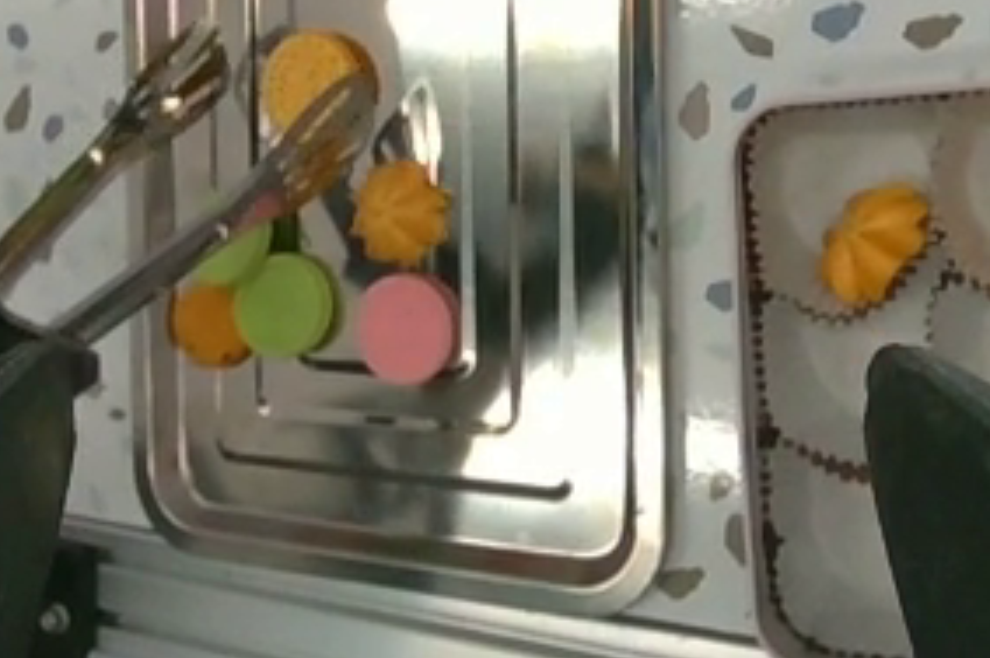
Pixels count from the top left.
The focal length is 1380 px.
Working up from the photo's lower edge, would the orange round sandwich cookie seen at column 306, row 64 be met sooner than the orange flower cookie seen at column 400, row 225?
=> no
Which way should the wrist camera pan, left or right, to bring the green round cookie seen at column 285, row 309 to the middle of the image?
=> left
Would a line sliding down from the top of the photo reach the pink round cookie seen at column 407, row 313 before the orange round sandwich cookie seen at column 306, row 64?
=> no
